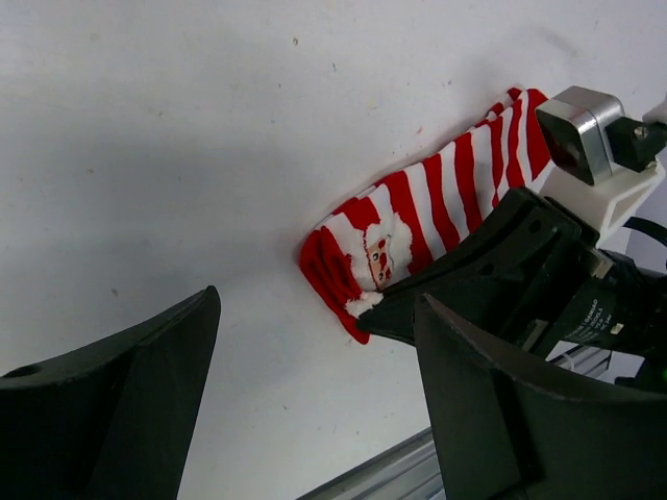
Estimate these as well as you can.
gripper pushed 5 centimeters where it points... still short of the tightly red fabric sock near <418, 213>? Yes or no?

Yes.

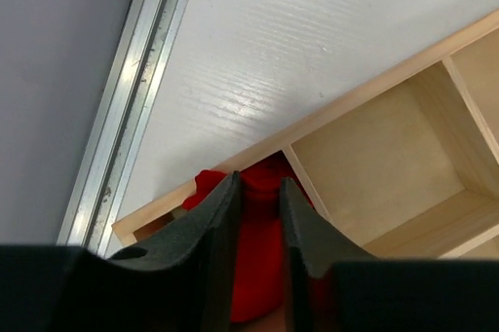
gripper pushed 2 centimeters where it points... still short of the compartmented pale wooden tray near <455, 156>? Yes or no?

Yes.

